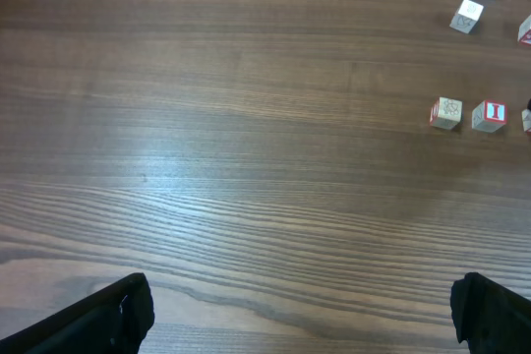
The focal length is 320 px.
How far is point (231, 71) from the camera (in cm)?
45.6
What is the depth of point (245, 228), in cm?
39.7
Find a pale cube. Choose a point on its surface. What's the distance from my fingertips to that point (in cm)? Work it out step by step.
Where the fingertips would meet: pixel (304, 290), depth ≈ 9.5 cm
Pale cube: pixel (445, 117), depth ≈ 40.9 cm
Forward = object depth − fingertip depth = 40.9 − 9.5 = 31.4 cm
Right of the fingertips ≈ 17.9 cm
Down from the fingertips ≈ -11.1 cm
Distance = √(forward² + right² + down²) = √(31.4² + 17.9² + (-11.1)²) = 37.8 cm
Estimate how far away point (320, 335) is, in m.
0.366
